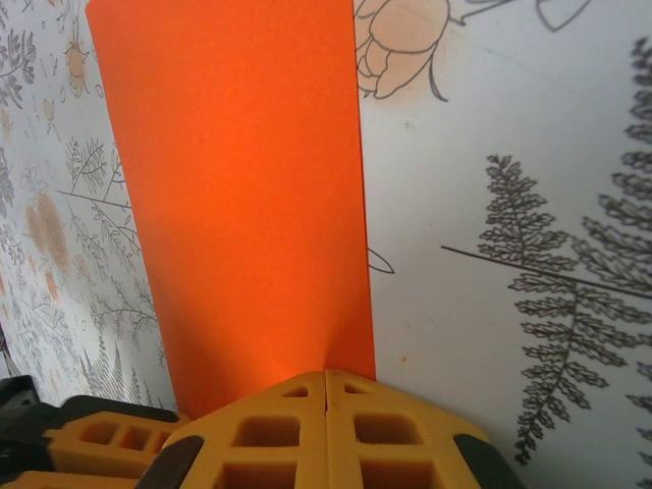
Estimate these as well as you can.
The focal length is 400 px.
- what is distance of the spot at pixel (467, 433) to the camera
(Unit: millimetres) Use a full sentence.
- The camera is separated from the spot at pixel (467, 433) by 64 millimetres.
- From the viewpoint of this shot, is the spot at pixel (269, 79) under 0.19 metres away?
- Yes.
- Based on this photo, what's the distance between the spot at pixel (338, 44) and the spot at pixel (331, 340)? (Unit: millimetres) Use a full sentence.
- The vector from the spot at pixel (338, 44) to the spot at pixel (331, 340) has a length of 59 millimetres.
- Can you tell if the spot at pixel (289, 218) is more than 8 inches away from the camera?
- No.
